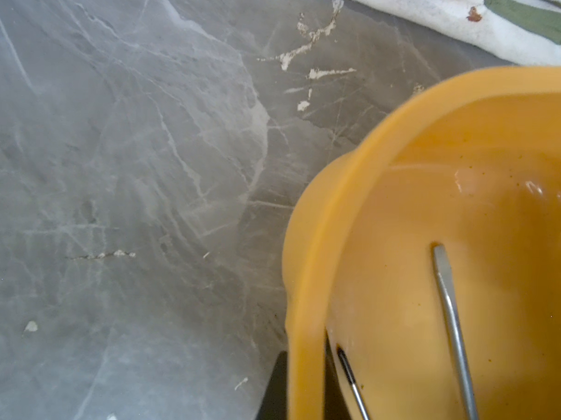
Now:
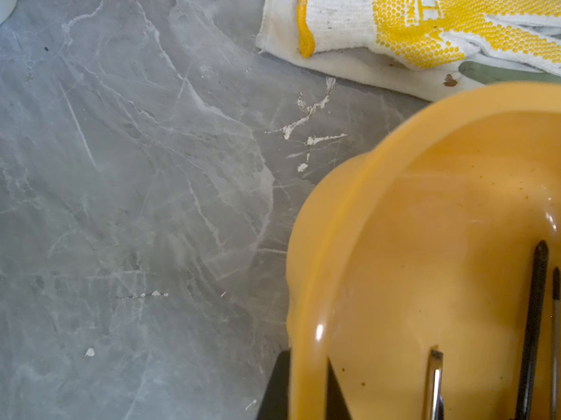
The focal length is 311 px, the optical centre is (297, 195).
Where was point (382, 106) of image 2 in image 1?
[397, 39]
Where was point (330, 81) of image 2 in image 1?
[338, 2]
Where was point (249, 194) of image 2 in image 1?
[238, 135]
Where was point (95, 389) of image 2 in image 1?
[39, 372]
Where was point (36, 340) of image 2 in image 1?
out of view
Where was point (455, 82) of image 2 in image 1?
[480, 17]
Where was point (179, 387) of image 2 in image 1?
[152, 367]
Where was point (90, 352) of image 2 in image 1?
[31, 327]
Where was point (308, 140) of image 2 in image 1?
[310, 73]
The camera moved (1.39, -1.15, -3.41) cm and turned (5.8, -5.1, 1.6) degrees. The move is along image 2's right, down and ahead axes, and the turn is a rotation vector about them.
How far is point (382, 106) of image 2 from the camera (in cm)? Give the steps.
Same point in image 1: (397, 39)
Lens distortion: small, but non-square pixels can throw off triangulation
Depth ≈ 22.7 cm
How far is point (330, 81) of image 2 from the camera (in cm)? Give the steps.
Same point in image 1: (338, 2)
Lens distortion: small, but non-square pixels can throw off triangulation
Depth ≈ 22.8 cm
